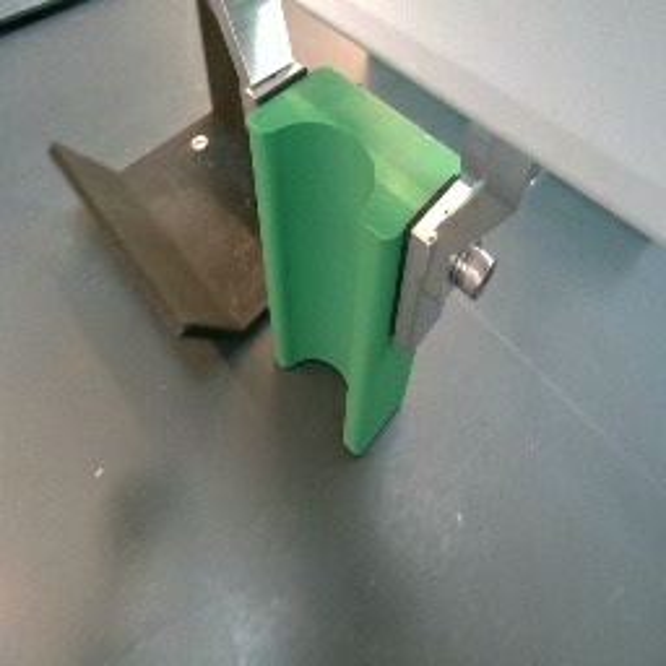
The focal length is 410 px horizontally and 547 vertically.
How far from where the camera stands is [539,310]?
8.92 inches

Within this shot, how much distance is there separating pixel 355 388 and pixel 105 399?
123mm

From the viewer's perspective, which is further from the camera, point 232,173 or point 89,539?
point 232,173

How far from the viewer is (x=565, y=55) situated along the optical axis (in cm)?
6.2

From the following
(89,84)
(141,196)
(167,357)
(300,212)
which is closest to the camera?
(300,212)

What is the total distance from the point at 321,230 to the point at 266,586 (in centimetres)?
10.8

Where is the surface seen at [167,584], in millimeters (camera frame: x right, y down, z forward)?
(-63, 75, 161)

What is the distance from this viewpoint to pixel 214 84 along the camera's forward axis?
0.26 metres

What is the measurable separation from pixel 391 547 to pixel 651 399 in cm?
15.0

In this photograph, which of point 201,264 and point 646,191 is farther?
point 201,264

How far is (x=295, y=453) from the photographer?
0.609 feet

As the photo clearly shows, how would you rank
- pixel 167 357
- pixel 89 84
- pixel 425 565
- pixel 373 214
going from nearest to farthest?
pixel 373 214
pixel 425 565
pixel 167 357
pixel 89 84

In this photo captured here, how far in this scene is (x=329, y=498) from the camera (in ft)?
0.58

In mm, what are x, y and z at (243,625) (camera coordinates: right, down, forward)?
(-32, 85, 156)

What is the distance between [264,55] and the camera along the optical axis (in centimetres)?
13.2

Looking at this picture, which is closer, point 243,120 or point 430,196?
point 430,196

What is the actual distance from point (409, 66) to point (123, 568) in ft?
0.56

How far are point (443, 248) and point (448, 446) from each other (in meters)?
0.11

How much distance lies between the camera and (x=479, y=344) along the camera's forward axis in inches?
8.47

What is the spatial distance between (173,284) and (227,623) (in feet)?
0.36

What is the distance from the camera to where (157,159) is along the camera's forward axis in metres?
0.25

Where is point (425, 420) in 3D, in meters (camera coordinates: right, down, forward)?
(0.048, 0.032, 0.196)

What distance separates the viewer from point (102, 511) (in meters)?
0.17
